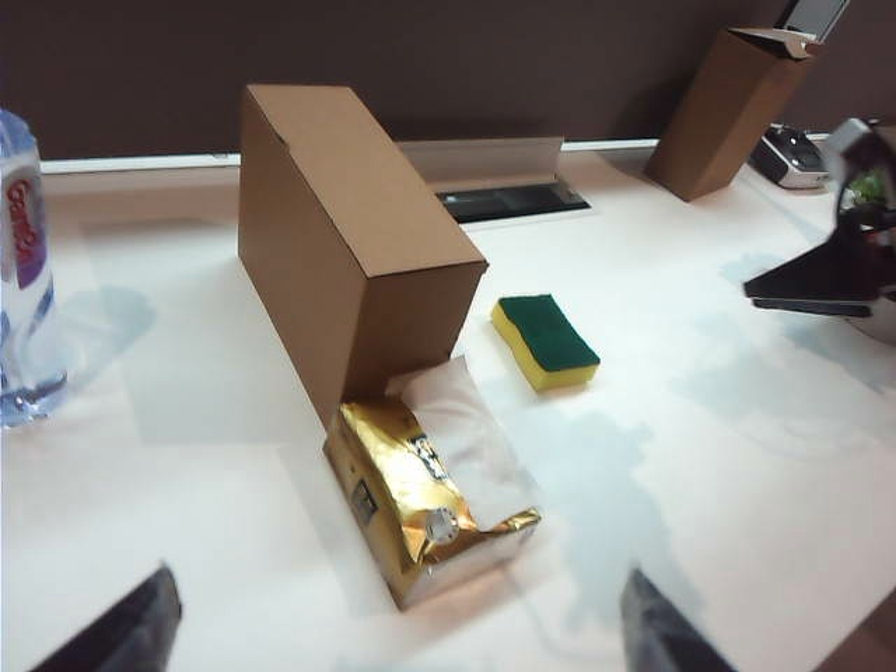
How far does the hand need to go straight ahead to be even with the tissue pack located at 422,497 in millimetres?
247

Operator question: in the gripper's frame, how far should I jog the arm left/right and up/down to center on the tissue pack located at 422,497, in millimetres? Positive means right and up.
[-18, -213]

